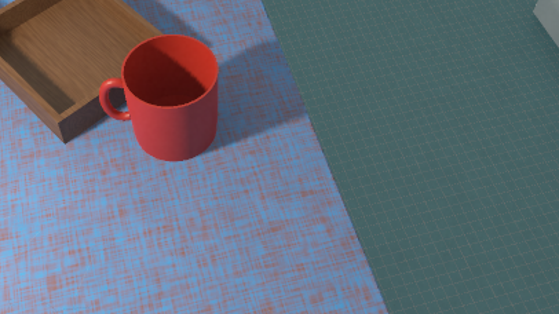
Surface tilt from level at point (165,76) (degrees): 88
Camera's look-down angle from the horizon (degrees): 57
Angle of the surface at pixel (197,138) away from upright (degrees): 2
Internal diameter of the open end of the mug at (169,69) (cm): 9
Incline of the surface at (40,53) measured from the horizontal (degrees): 0
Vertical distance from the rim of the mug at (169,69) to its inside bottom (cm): 10
